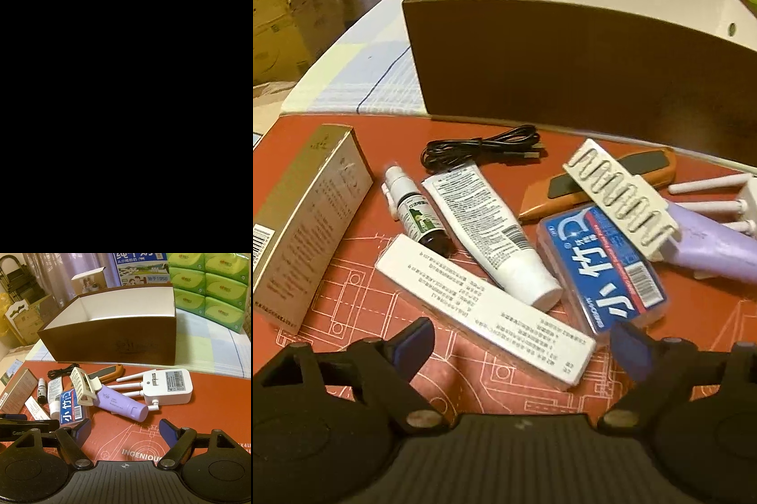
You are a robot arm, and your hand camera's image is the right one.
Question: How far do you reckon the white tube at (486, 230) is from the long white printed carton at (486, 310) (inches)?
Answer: around 2.7 inches

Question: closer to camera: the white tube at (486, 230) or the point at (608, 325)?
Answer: the point at (608, 325)

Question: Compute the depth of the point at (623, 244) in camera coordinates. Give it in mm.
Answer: around 192 millimetres

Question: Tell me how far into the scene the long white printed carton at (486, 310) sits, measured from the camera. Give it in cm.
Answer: around 16.8 centimetres

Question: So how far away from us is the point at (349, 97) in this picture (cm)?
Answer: around 31.5 centimetres

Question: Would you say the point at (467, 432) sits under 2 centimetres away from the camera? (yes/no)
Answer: no

